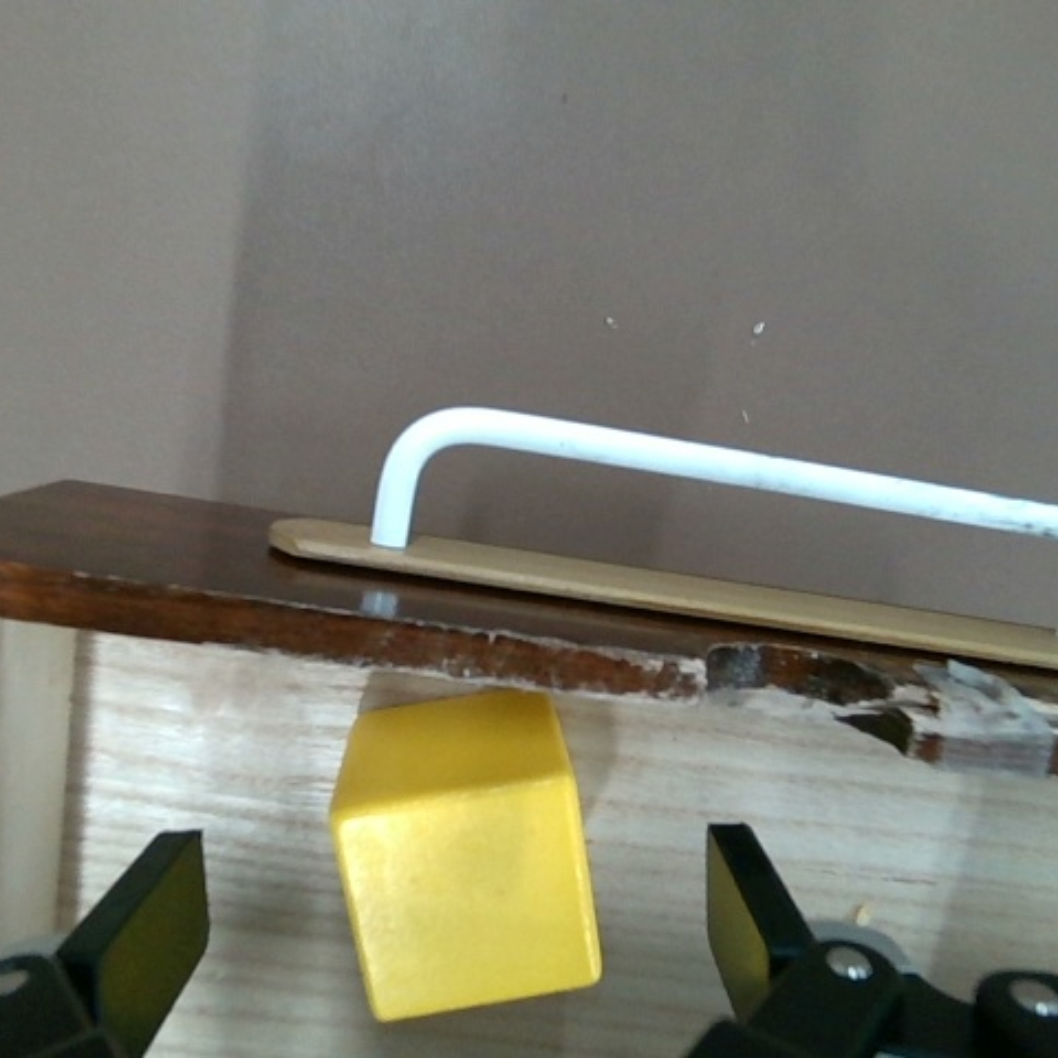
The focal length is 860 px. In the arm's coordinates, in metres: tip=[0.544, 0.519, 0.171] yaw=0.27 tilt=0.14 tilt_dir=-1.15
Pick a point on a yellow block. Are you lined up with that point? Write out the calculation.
Yellow block: pixel (455, 805)
Where the gripper would land: (456, 838)
Offset right in the picture ≈ 0.000 m
Offset up in the picture ≈ 0.006 m
Picture right, in the arm's axes = (cos(yaw), sin(yaw)) = (cos(0.27), sin(0.27)) = (0.964, 0.267)
Picture up, in the arm's axes = (-sin(yaw), cos(yaw)) = (-0.267, 0.964)
Move = offset right × picture right + offset up × picture up = 0.000 × (0.964, 0.267) + 0.006 × (-0.267, 0.964) = (-0.002, 0.006) m
Target = tip + move = (0.544, 0.519) + (-0.002, 0.006) = (0.542, 0.525) m
Length of the move = √((-0.002)² + 0.006²) = 0.006 m
Lined up (within 0.02 m)? 0.006 < 0.02, so yes
